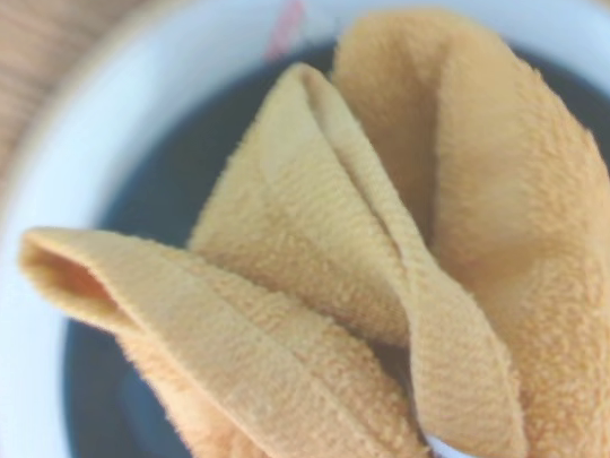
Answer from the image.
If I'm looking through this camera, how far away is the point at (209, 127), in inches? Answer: 8.3 in.
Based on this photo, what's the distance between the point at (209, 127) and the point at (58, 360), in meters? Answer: 0.087 m.
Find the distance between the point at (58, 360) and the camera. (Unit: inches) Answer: 8.5 in.
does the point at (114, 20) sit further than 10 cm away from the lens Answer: Yes.
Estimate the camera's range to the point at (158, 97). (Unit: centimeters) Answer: 20.8 cm.
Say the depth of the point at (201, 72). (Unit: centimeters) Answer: 20.7 cm.
